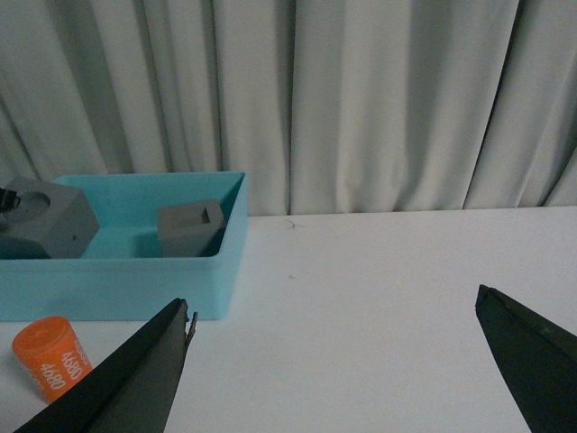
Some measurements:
[request] Where is the cylinder at (52, 357) relative to my fingertips, in my own frame?
[reply] Left: 8.7in, then down: 7.7in, then forward: 5.4in
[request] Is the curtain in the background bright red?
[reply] No, it is pale grey.
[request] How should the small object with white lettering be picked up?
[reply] Grip it gently around its sides and lift it straight up, so that it does not roll away.
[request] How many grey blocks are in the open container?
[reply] Two grey blocks.
